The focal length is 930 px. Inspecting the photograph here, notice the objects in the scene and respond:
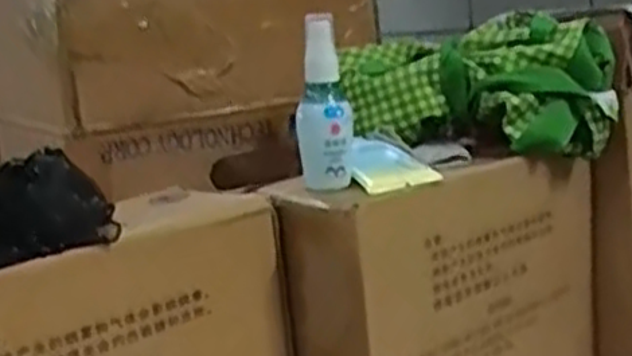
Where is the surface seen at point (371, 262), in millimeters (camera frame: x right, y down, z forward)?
(36, 55, 608)

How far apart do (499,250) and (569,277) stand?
10.2 cm

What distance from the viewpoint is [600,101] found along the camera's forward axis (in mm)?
715

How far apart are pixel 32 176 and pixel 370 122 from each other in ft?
1.015

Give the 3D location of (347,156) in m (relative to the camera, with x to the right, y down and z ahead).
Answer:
(0.022, -0.015, 0.657)

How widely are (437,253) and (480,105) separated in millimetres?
143

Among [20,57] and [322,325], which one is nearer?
[322,325]

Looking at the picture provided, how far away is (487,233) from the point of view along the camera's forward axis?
695mm

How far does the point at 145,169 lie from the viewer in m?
0.822

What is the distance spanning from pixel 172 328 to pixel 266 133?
0.311 m

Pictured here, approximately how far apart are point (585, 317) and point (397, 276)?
0.816ft

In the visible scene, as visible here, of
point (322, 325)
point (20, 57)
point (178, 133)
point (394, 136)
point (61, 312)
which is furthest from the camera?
point (20, 57)

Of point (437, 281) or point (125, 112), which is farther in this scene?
point (125, 112)

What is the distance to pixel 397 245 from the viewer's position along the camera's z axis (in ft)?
2.044

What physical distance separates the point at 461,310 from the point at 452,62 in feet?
0.642

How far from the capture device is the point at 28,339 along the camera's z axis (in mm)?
517

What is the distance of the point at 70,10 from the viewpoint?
30.60 inches

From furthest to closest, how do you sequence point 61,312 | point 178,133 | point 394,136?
point 178,133
point 394,136
point 61,312

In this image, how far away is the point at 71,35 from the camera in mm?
776

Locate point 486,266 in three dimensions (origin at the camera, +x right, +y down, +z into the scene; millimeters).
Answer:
(127, 66, 698)

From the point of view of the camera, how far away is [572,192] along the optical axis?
77.1cm

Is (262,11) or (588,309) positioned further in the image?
(262,11)

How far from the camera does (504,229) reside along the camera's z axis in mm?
710
